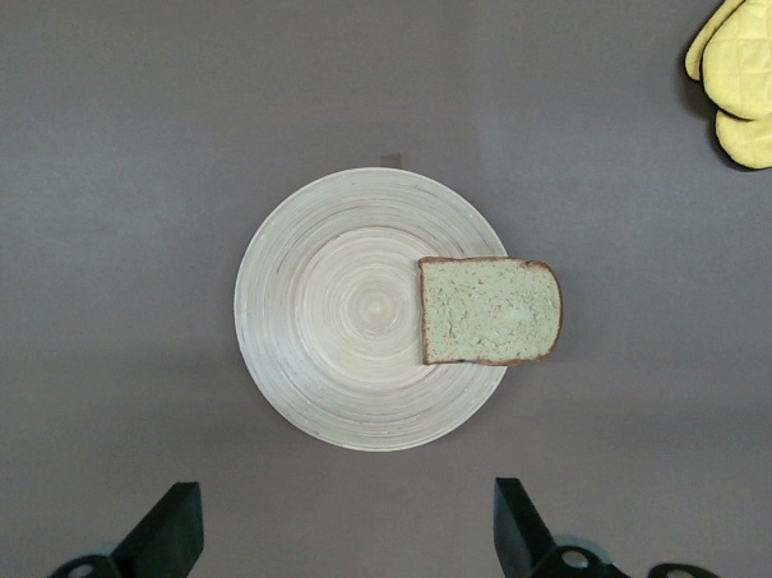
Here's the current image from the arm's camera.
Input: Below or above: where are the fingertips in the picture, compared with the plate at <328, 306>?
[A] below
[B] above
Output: A
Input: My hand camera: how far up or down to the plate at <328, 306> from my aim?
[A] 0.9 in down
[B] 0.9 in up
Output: B
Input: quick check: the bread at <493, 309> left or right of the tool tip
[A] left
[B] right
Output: B
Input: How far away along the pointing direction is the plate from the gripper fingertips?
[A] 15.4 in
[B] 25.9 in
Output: A
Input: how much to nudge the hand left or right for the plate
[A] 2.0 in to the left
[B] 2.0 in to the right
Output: A
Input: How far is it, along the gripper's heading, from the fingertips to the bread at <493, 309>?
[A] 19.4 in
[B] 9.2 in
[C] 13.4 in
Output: C
